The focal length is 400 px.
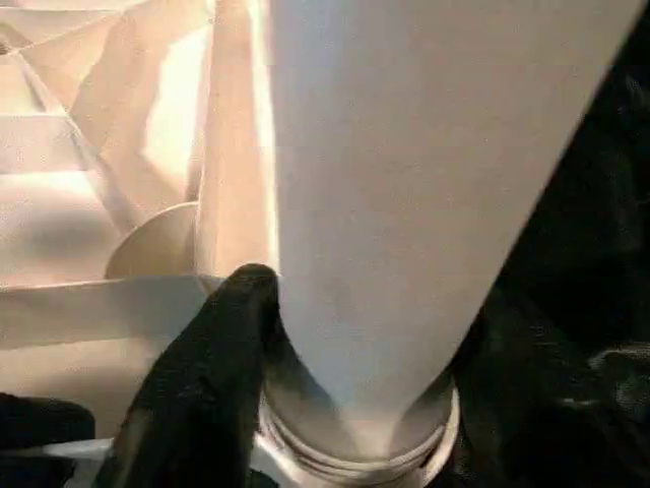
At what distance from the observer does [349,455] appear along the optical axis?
9.6cm

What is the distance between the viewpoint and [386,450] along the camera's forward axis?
9.5 centimetres

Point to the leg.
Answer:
[376,202]

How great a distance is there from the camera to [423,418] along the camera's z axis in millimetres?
95
